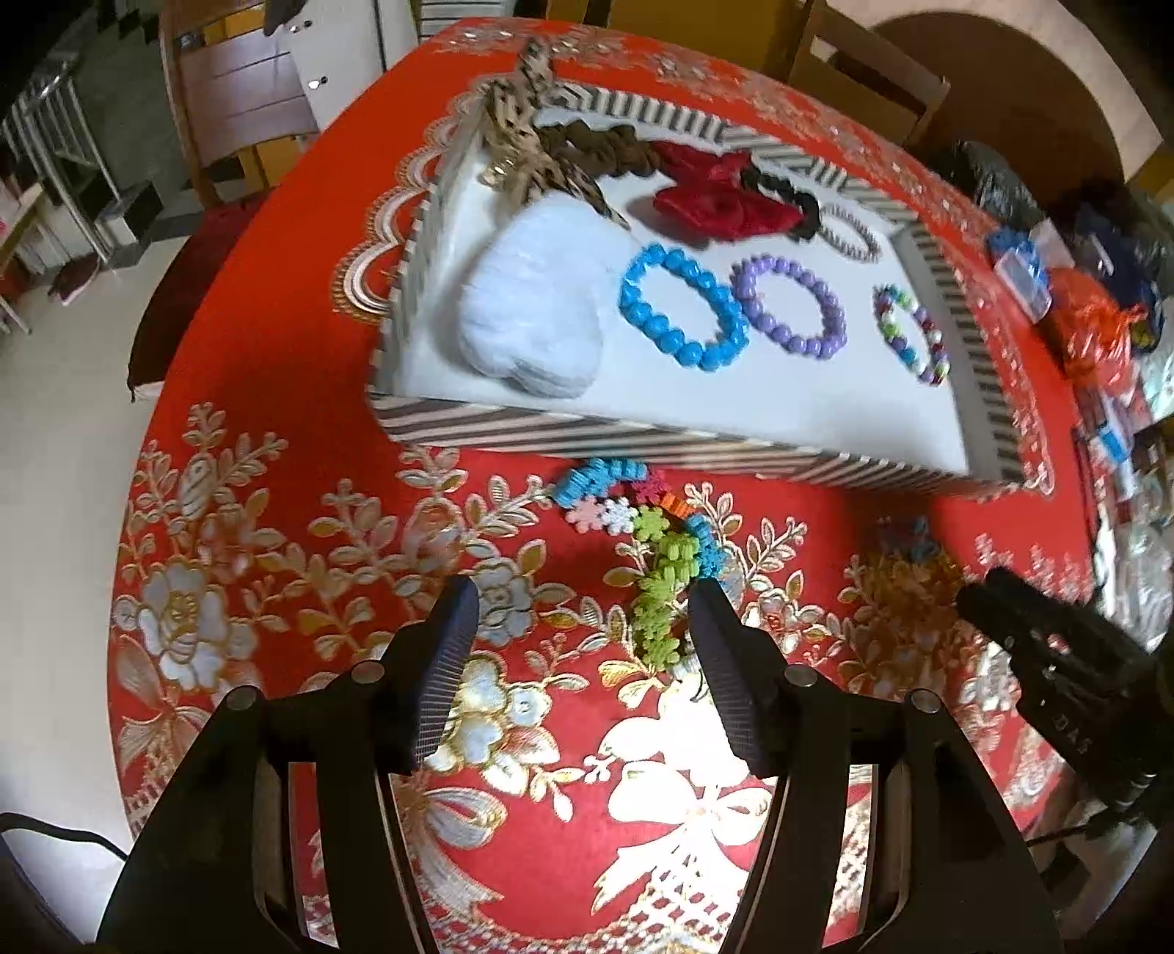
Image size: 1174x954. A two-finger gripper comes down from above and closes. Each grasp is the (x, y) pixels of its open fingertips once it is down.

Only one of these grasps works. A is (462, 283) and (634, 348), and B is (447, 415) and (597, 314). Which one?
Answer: A

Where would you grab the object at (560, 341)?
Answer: [[455, 277], [643, 329]]

